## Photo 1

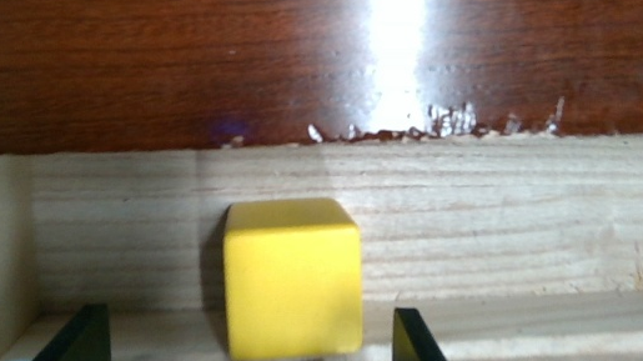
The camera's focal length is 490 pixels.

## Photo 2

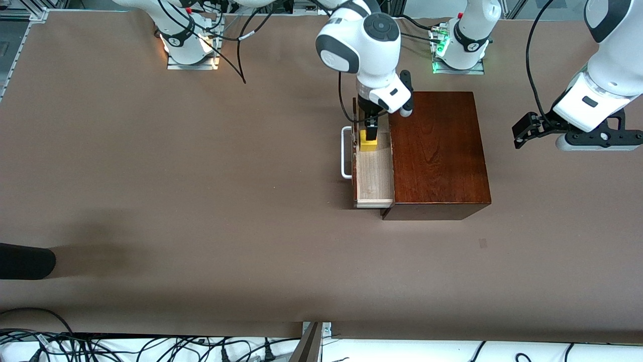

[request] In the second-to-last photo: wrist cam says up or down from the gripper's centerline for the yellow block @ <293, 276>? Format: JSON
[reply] {"estimate": "up"}
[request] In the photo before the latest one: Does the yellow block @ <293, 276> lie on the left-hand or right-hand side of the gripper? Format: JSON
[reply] {"estimate": "right"}
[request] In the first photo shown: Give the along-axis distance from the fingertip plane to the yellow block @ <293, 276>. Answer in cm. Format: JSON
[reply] {"estimate_cm": 1.0}
